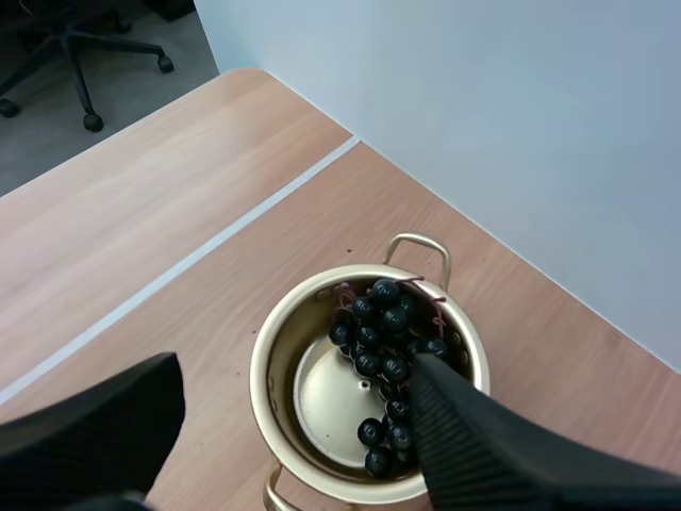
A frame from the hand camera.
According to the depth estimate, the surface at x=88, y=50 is 1673 mm from the camera.
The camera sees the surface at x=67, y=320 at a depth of 387 mm.
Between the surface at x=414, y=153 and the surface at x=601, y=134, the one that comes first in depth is the surface at x=601, y=134.
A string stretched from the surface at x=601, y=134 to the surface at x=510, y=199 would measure 108 mm.
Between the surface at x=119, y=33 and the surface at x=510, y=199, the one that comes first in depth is the surface at x=510, y=199.
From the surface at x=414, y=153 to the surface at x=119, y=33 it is 1822 mm.
